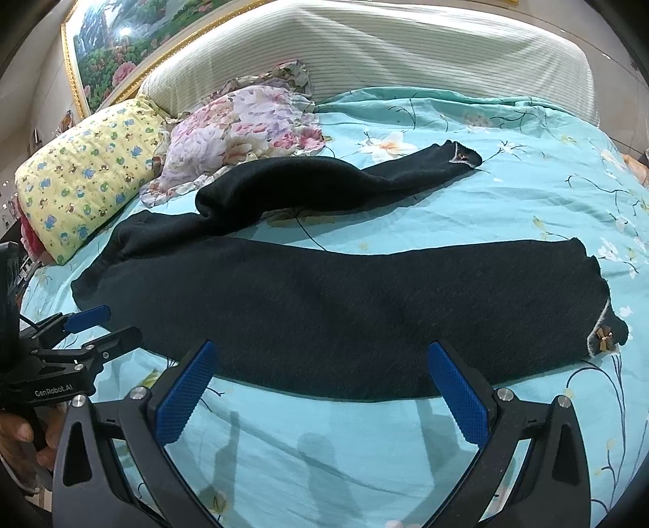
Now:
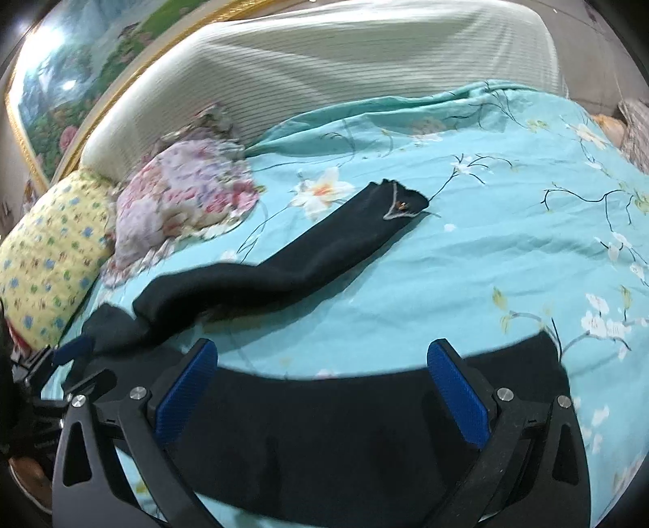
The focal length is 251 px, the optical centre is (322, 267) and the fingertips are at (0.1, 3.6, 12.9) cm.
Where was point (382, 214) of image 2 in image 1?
[447, 160]
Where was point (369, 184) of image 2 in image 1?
[432, 144]
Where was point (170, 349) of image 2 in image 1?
[229, 238]
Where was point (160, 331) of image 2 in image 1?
[224, 218]
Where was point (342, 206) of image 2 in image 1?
[409, 155]
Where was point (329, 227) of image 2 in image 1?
[402, 163]
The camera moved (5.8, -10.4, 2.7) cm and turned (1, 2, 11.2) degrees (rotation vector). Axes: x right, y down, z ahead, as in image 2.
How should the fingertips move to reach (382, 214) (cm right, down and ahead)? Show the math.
Same point in image 1: (447, 160)
Lens distortion: too large to triangulate
Estimated depth ≈ 25.1 cm
Right of the camera ≈ 6.2 cm
Down from the camera ≈ -5.5 cm
Offset = (right, down, depth) - fingertips = (6.2, -5.5, 25.1) - (0.1, 3.6, 12.9) = (6.1, -9.1, 12.2) cm
Would closing now pinch that exact spot? no
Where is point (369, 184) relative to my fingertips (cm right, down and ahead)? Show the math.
Same point in image 1: (432, 144)
Lens distortion: too large to triangulate
Estimated depth ≈ 31.1 cm
Right of the camera ≈ 6.2 cm
Down from the camera ≈ -10.9 cm
Offset = (right, down, depth) - fingertips = (6.2, -10.9, 31.1) - (0.1, 3.6, 12.9) = (6.1, -14.5, 18.2) cm
Would closing now pinch that exact spot? no
